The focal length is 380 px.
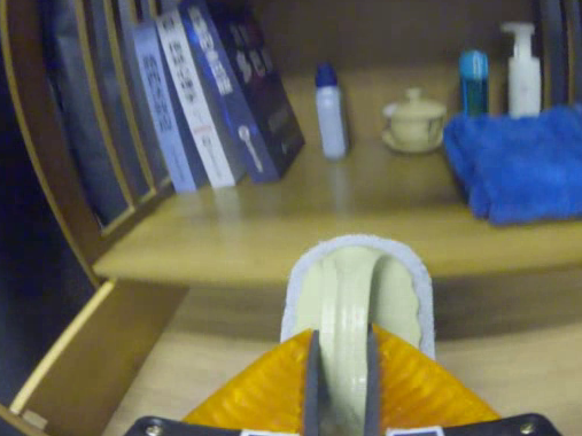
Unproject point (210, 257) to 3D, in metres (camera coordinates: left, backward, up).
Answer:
(0.072, -0.330, -0.041)

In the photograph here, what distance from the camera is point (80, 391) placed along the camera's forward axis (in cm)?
27.5

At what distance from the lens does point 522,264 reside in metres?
0.238

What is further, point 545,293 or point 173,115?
point 173,115

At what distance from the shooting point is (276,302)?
16.78 inches

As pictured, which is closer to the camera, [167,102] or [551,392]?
[551,392]

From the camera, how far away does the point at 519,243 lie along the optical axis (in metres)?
0.257

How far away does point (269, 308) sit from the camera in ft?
1.379

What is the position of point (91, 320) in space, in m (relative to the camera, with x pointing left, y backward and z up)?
(0.192, -0.309, -0.113)

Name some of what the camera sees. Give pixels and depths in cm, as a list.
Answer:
- countertop (291,223): 36.2 cm
- slipper (354,303): 13.8 cm
- cup (414,119): 42.3 cm
- towel (543,165): 26.1 cm

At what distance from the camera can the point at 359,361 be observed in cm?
12.3

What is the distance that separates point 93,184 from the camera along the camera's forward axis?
0.688 meters

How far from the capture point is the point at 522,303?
33.0 cm

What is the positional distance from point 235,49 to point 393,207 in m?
0.277

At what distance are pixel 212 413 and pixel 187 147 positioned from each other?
41.3cm

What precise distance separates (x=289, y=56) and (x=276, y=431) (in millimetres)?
547

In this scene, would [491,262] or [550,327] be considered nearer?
[491,262]

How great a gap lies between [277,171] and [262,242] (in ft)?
0.463
